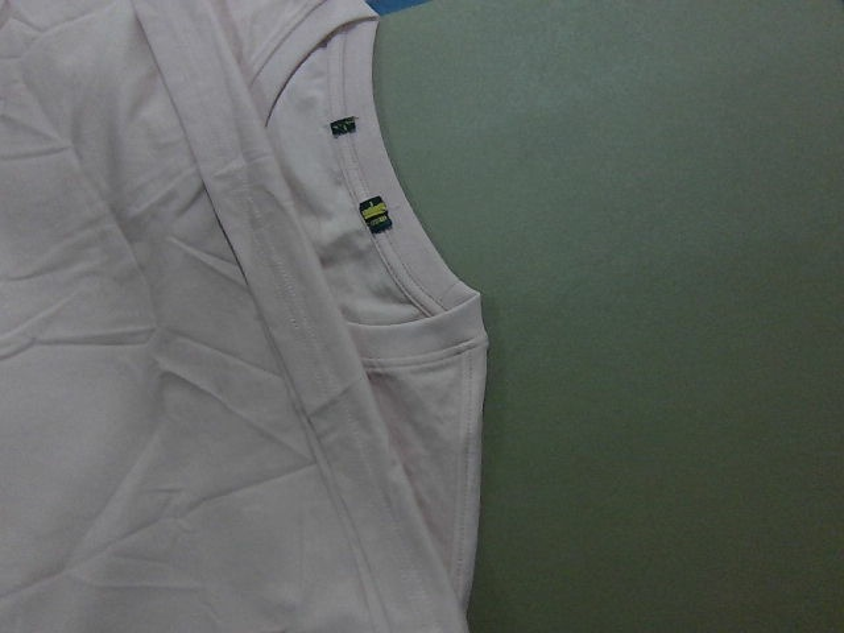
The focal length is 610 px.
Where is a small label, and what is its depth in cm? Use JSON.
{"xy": [373, 210], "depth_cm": 29.9}
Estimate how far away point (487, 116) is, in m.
0.30
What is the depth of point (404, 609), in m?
0.28
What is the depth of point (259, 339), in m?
0.30
